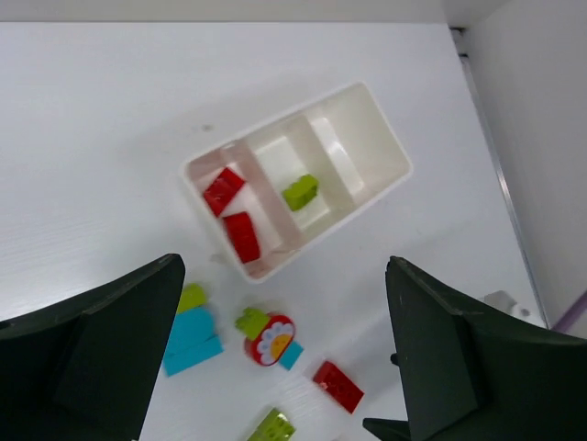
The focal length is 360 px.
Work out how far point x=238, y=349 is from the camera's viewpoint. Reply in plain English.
It's about 43.2 cm away.
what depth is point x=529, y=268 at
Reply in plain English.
Estimated at 70.3 cm.
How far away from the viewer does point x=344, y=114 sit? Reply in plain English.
Roughly 50.7 cm from the viewpoint.
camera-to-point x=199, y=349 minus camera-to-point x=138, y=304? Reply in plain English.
Point x=199, y=349 sits 27.3 cm further back.
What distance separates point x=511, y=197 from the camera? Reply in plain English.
Close to 72.2 cm.
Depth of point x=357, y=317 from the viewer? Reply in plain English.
Somewhere near 50.7 cm.
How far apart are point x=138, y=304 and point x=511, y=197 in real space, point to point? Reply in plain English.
Somewhere around 78.7 cm.
